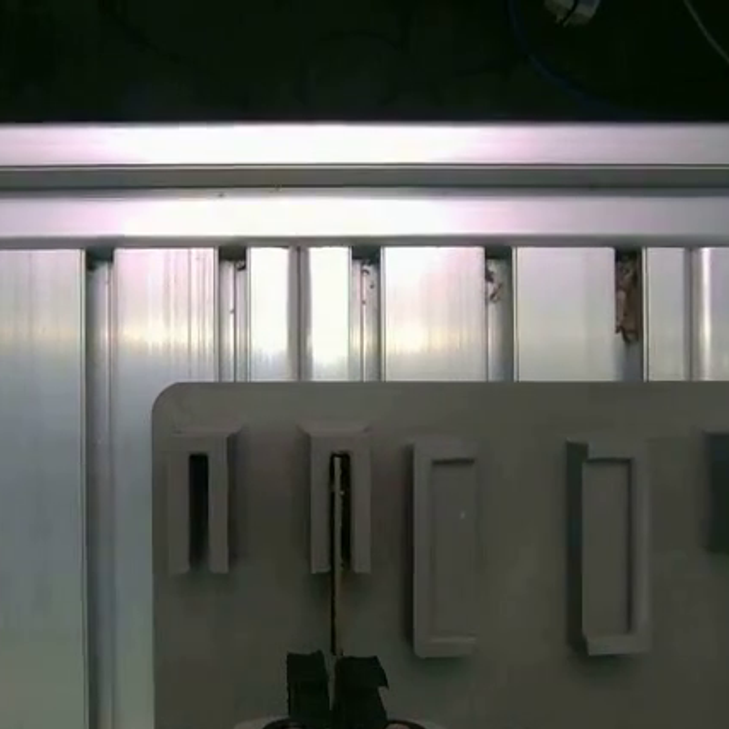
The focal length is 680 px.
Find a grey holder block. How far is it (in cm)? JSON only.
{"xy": [605, 468], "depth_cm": 18.6}
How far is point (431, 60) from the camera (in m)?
1.023
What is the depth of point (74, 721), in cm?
20.1
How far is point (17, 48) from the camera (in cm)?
102.7
